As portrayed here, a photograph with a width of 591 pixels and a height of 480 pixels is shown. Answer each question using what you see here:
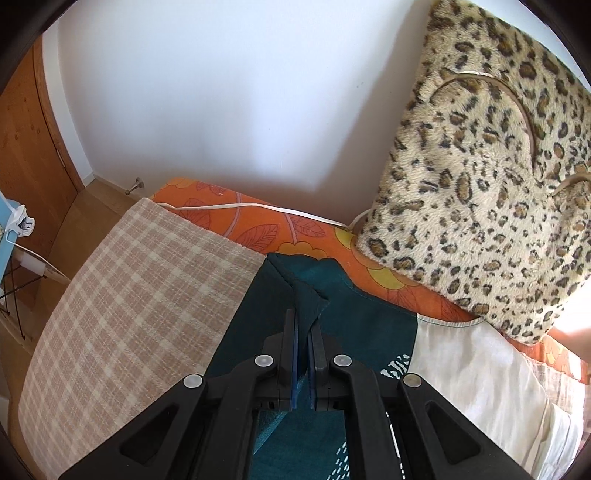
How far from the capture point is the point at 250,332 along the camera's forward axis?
19.5cm

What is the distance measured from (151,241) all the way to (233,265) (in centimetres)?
14.1

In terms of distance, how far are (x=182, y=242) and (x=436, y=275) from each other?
32.6 centimetres

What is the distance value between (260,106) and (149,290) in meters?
0.307

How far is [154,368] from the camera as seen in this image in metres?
0.192

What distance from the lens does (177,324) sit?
0.221 metres

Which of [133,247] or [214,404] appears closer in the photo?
[214,404]

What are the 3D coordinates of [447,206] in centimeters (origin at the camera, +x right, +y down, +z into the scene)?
(15.9, -5.4, 20.0)

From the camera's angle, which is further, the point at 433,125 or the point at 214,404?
the point at 433,125

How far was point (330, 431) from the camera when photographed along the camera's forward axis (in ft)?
0.529

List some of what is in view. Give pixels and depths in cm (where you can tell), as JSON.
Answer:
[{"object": "wooden door", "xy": [30, 148]}, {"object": "leopard-print cushion", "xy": [480, 166], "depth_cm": 15.8}, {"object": "white cord", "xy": [249, 204]}, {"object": "shirt", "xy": [355, 325], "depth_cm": 21.7}, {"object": "orange floral sheet", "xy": [259, 229], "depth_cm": 29.4}]

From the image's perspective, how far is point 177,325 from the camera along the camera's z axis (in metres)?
0.221

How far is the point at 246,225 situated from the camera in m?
0.296

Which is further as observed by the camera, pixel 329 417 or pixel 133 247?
pixel 133 247

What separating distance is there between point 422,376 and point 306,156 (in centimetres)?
34.8

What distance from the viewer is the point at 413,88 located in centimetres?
15.1

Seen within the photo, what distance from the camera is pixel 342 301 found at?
0.229 meters

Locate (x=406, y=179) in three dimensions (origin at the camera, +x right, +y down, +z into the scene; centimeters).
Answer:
(11.2, -8.0, 20.7)
